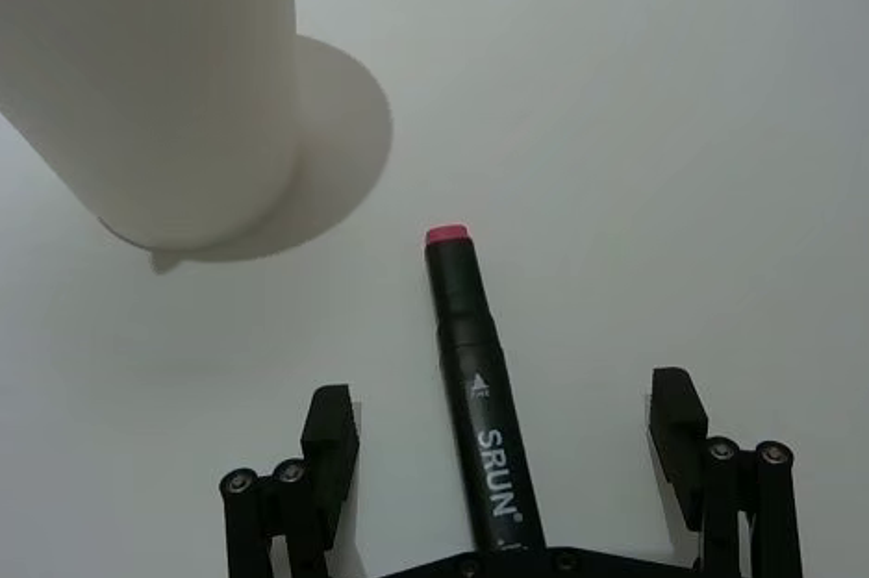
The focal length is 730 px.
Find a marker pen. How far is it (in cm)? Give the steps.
Position in the image: (499, 491)
Endpoints: (447, 396), (509, 383)
Apparent span = sqrt((509 - 447)^2 + (396 - 383)^2) = 63 px
True span ≈ 1.5 cm
Distance = focal length * true span / apparent span = 730 * 1.5 / 63 = 17.4 cm
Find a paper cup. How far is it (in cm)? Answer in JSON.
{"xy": [121, 19], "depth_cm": 12.7}
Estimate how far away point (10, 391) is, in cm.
18.8
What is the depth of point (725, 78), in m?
0.261
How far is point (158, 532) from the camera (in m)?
0.170
